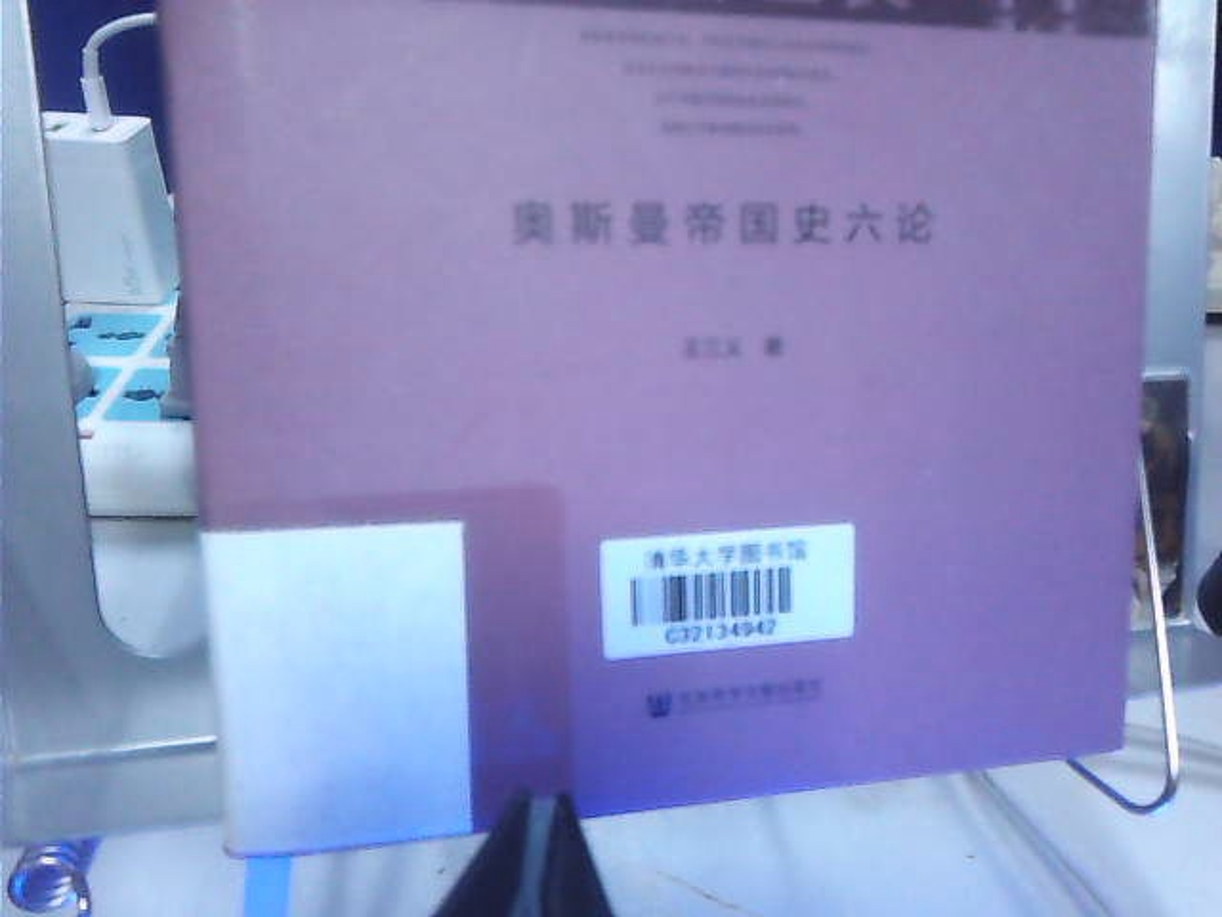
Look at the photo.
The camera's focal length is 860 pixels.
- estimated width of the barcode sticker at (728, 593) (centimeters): 1.9
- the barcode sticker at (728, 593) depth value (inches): 5.3
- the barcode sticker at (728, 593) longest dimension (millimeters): 41
